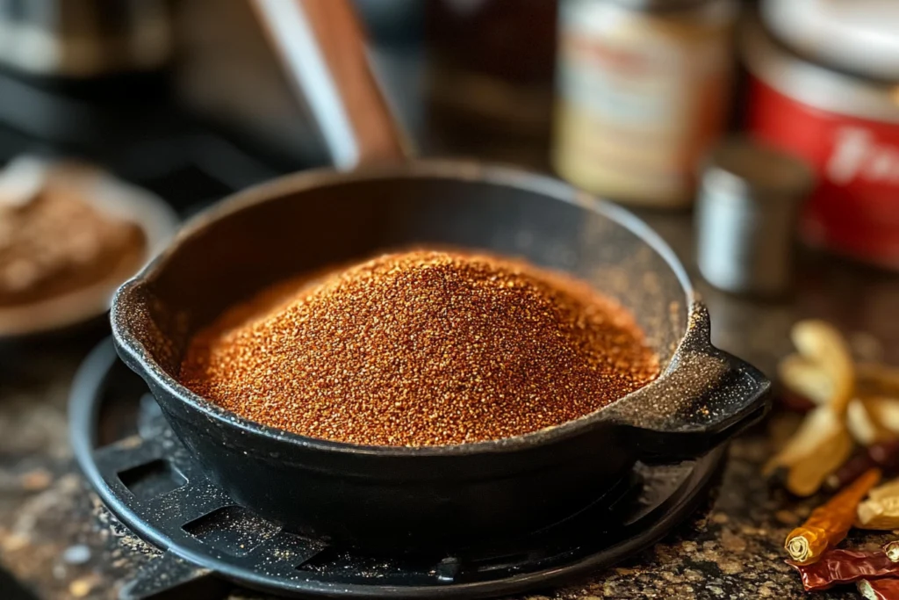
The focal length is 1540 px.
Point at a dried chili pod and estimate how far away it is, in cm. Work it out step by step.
Location: (829, 522)
Opposite edges: (793, 560), (879, 470)
Apparent size = √((879 - 793)² + (560 - 470)²) = 124 px
Actual size ≈ 3.6 cm
Depth = focal length × actual size / apparent size = 1540 × 3.6 / 124 = 44.7 cm
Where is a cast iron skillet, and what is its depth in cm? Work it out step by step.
Location: (432, 473)
Opposite edges: (112, 324), (764, 382)
Apparent size = √((764 - 112)² + (382 - 324)²) = 655 px
Actual size ≈ 17.6 cm
Depth = focal length × actual size / apparent size = 1540 × 17.6 / 655 = 41.4 cm
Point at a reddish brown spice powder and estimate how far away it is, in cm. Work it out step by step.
Location: (421, 351)
Opposite edges: (184, 363), (644, 344)
Apparent size = √((644 - 184)² + (363 - 344)²) = 460 px
Actual size ≈ 12.7 cm
Depth = focal length × actual size / apparent size = 1540 × 12.7 / 460 = 42.5 cm
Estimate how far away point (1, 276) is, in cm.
53.9
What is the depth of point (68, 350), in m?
0.550
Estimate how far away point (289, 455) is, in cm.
38.2
